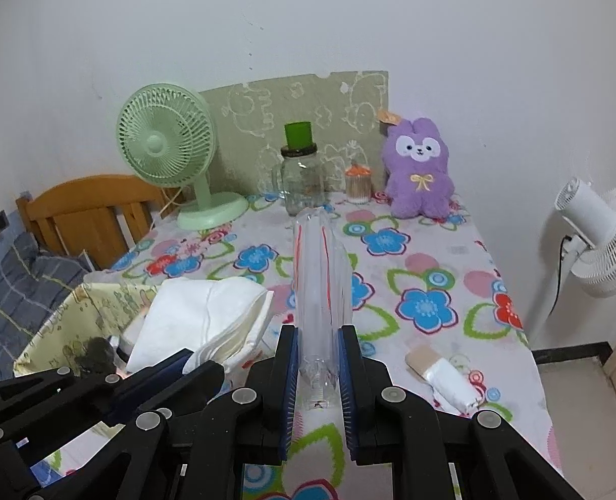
Query: Estimate the true distance between the spot at (71,354) and the spot at (491,283).
a. 0.143 metres
b. 0.571 metres
c. 0.286 metres
Result: b
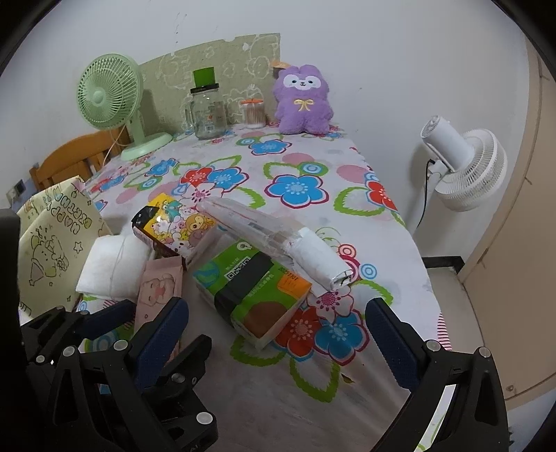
Query: Estimate the true distance between the spot at (230,243) and the spot at (393,214).
a. 0.097 metres
b. 0.365 metres
c. 0.188 metres
Result: c
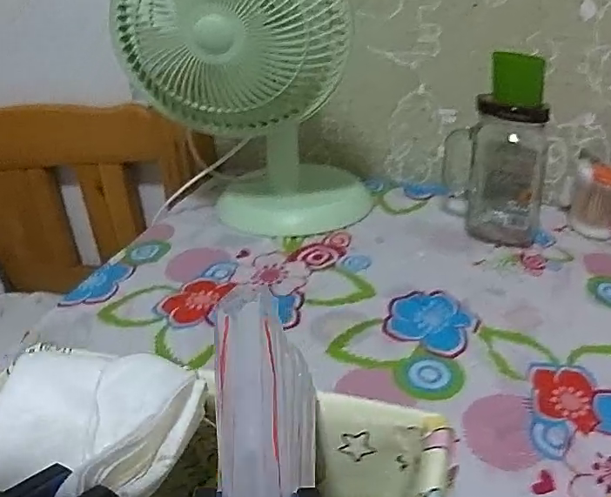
Query: Estimate the true distance between the spot at (272,284) and the spot at (608,184).
a. 0.667 metres
b. 0.363 metres
Result: b
